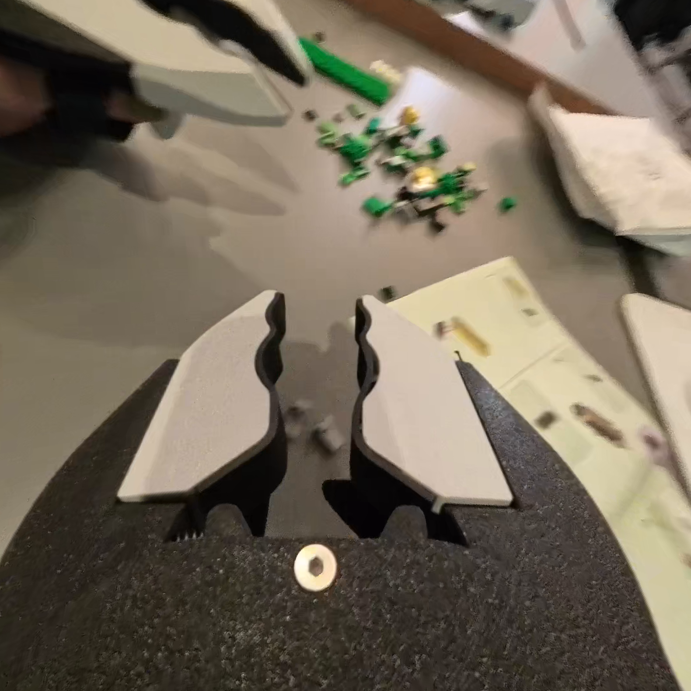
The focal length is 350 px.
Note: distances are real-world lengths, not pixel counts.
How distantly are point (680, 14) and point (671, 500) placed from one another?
351.3 cm

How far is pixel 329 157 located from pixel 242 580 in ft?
0.940

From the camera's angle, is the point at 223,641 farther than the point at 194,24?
No

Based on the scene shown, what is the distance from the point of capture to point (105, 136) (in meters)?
0.141

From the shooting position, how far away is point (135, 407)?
7.6cm

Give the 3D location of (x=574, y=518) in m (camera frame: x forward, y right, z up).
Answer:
(0.065, 0.038, -0.029)

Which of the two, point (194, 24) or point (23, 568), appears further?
point (194, 24)

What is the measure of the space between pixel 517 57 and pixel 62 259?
1.752 ft

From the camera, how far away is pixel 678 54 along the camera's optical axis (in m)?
2.268

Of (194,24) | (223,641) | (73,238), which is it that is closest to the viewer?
(223,641)

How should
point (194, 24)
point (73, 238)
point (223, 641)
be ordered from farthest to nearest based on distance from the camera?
point (73, 238), point (194, 24), point (223, 641)

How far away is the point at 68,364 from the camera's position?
0.150 m

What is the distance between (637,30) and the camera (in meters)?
2.410

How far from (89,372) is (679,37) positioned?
12.436 ft

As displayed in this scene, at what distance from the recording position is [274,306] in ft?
0.377

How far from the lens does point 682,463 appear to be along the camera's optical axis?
0.982 ft

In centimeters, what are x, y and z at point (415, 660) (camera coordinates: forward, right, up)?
(4.5, 0.8, -3.7)

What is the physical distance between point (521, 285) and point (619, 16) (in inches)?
147.53

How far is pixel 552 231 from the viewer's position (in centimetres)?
36.0

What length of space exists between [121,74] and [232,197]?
0.109 meters

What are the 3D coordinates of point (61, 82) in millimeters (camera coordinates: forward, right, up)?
(112, -102, 95)

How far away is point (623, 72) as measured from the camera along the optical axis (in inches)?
22.72
